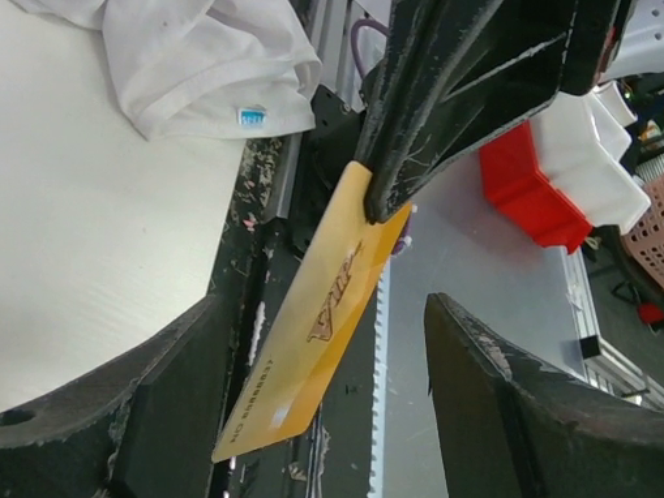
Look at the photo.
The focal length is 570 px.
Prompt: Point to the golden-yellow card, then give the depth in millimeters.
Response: (318, 305), 159 mm

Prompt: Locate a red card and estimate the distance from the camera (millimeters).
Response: I can't see the red card here.

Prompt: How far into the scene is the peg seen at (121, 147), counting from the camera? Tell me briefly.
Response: I don't see any peg in this image.

